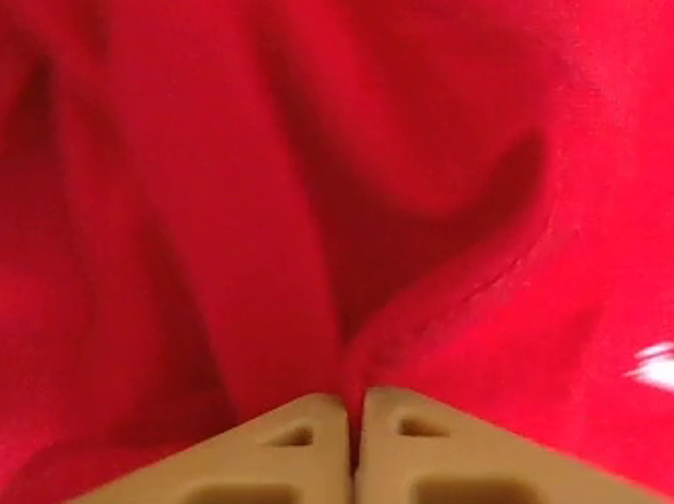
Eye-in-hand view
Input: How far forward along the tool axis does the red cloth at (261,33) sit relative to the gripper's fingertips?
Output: Something like 3.7 cm.
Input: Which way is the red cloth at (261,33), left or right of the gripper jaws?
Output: From what I can see, left.
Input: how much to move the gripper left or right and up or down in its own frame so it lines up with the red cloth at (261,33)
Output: Move 1.3 cm to the left and 3.7 cm up.
